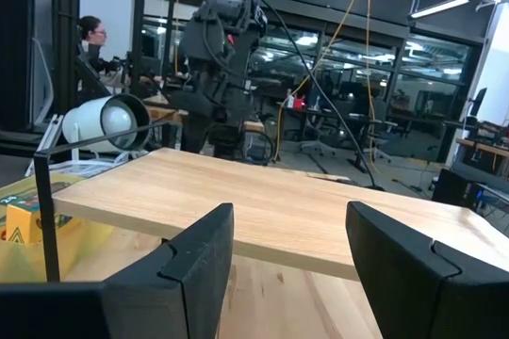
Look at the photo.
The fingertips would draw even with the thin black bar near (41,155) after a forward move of one hundred fifteen millimetres.
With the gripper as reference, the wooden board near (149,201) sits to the left.
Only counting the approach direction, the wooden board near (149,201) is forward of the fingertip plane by one hundred thirty-five millimetres.
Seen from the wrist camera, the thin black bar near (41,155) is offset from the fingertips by one hundred seventy-four millimetres to the left.
